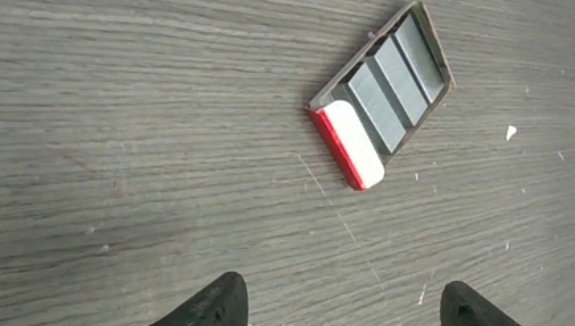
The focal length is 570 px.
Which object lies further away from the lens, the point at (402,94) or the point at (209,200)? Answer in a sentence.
My answer is the point at (402,94).
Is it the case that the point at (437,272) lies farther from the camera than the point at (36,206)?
Yes.
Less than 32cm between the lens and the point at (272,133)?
Yes.
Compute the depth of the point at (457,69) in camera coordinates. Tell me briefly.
26.4cm from the camera.
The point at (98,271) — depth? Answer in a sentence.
It's about 16.2cm away.
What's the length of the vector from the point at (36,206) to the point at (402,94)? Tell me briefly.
Roughly 13.8cm in a straight line.
